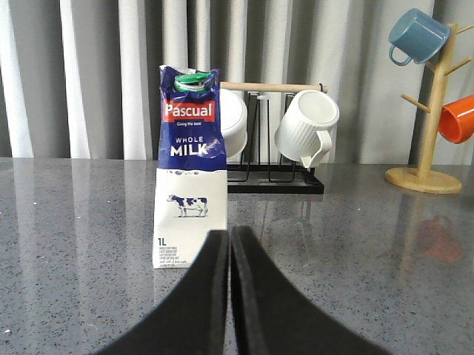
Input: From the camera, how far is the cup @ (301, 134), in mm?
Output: Depth: 565mm.
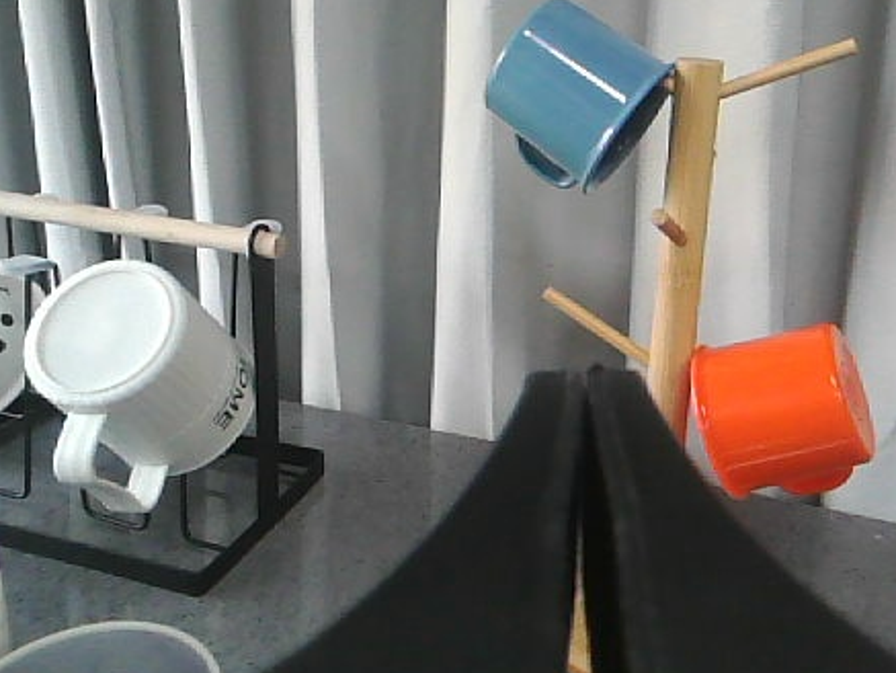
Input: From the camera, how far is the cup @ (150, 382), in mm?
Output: Depth: 473mm.
